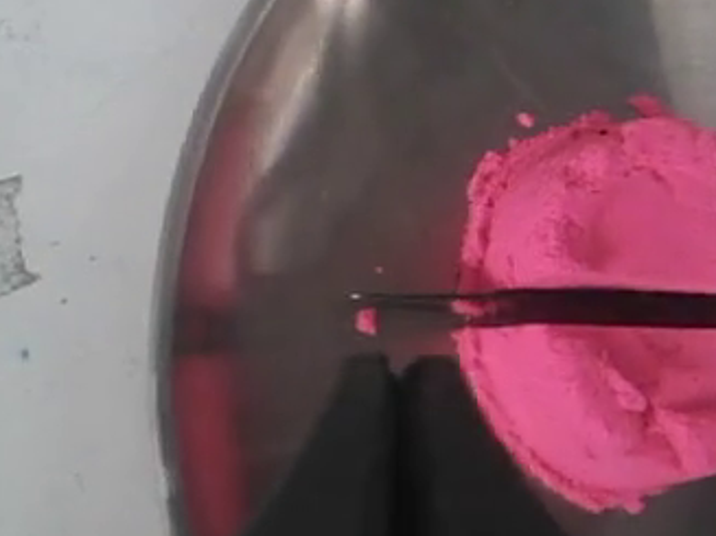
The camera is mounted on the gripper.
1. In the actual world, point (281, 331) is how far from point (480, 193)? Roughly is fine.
5 cm.
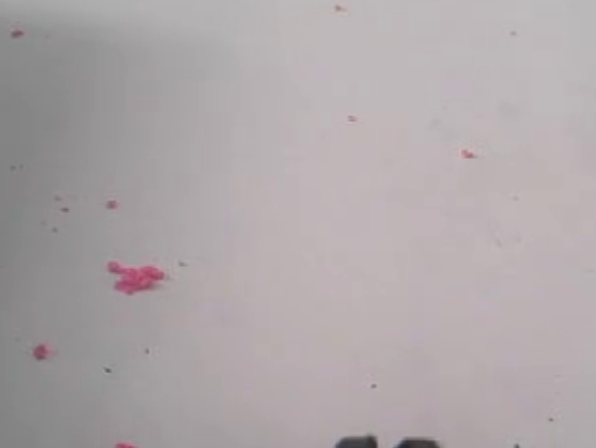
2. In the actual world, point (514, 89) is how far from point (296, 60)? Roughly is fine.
13 cm.
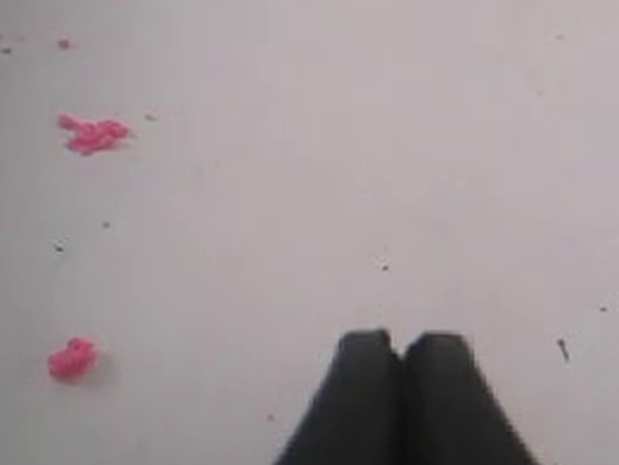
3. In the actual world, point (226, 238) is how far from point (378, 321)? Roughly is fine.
5 cm.
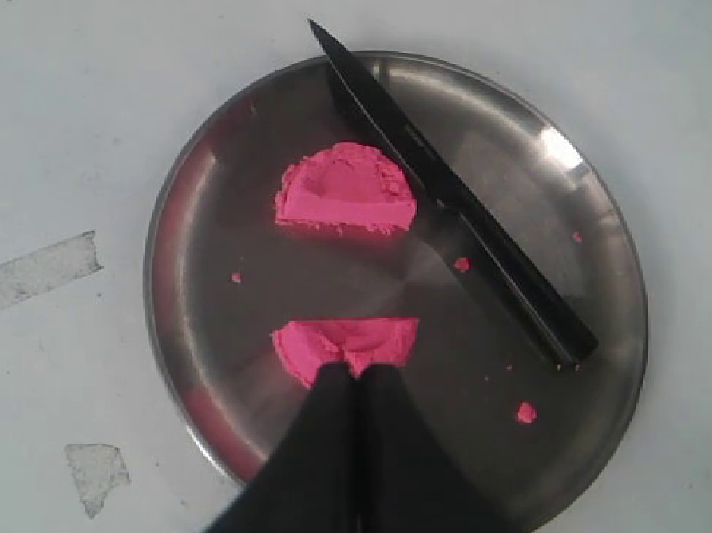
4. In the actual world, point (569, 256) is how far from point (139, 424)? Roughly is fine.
24 cm.
